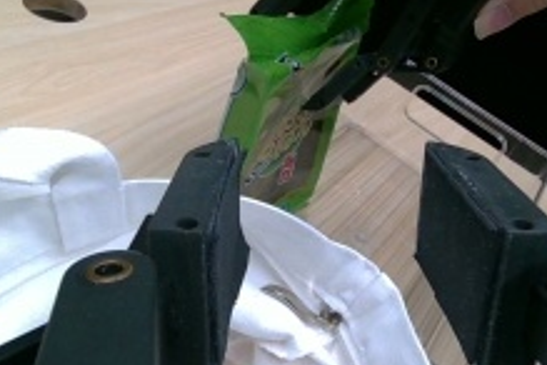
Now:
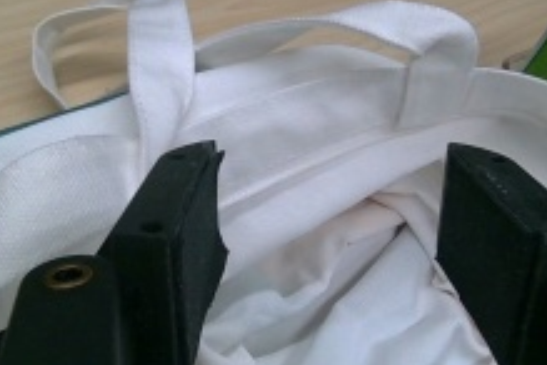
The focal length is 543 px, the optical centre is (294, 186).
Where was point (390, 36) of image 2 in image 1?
[0, 170]
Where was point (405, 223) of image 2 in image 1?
hidden
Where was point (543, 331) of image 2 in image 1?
on the gripper
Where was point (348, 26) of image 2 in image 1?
out of view
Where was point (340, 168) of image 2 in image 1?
[0, 311]
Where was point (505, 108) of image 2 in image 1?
hidden
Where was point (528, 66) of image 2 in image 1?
hidden
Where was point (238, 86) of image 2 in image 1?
out of view
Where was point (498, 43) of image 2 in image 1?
hidden
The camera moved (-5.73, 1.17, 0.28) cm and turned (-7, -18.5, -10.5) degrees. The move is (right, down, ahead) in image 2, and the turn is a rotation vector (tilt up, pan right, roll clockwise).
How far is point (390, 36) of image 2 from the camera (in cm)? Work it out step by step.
In image 1: (0, 170)
Lens distortion: small
With the camera's turn undone = (0, 170) rotated by (7, 18.5, 10.5) degrees = (208, 75)
Disparity in x = 208 - 390 = -182 px
Pixels from centre = 208 - 294 = -86 px
Depth = (focal length × move right - pixels from centre × move ahead) / disparity = (543 × (-5.73) - (-86) × 0.28) / (-182) = (-3111.39 - (-24.08)) / (-182) = -3087.31 / (-182) = 17.0 cm
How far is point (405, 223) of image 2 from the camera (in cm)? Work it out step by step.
In image 1: hidden, so can't triangulate
Depth ≈ 25.5 cm
